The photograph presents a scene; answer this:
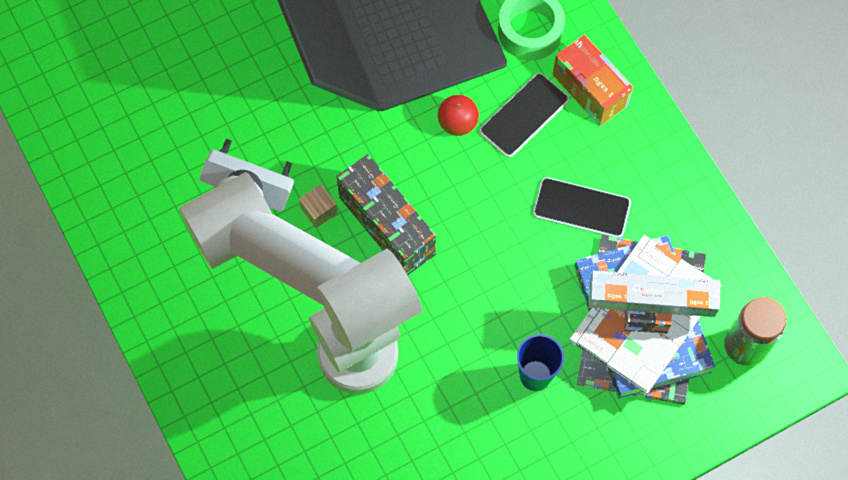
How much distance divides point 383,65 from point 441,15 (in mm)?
134

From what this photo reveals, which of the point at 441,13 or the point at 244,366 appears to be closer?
the point at 244,366

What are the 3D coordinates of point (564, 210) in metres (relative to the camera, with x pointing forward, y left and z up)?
(2.562, -0.225, 0.047)

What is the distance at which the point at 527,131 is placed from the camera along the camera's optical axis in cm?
260.9

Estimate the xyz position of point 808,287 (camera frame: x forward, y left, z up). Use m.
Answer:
(3.277, -0.788, -0.097)

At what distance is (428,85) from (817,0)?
1.250 m

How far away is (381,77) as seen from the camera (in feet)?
8.653

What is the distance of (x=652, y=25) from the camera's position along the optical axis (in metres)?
3.483

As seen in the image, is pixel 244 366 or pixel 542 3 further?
pixel 542 3

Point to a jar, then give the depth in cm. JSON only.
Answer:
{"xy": [755, 331], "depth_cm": 234.7}

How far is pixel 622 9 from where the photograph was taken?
3.497 metres

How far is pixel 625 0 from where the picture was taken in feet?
11.497

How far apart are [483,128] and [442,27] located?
0.194 m

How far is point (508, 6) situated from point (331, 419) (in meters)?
0.744

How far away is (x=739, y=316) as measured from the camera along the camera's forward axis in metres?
2.375

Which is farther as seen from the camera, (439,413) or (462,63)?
(462,63)

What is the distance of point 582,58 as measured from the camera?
258.2 centimetres

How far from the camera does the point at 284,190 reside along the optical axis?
2259mm
